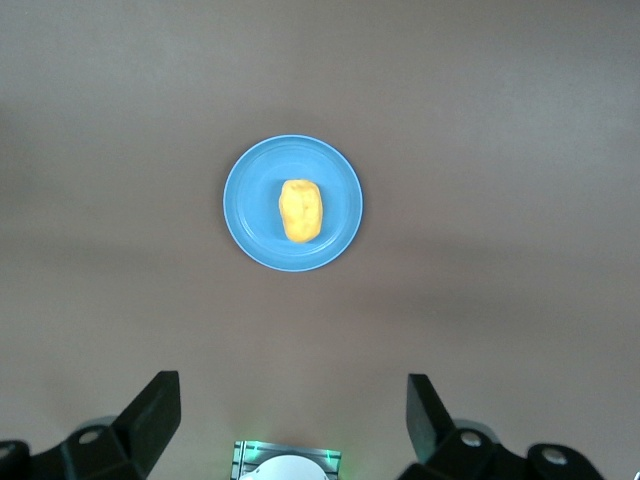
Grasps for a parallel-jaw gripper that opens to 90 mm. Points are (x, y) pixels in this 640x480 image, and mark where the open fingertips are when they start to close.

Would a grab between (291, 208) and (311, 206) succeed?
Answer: No

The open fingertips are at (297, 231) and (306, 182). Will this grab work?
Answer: No

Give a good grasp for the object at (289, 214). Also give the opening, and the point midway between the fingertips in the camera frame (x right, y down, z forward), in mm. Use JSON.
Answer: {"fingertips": [[274, 210], [328, 210]], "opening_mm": 79, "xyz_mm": [-30, -46, 561]}

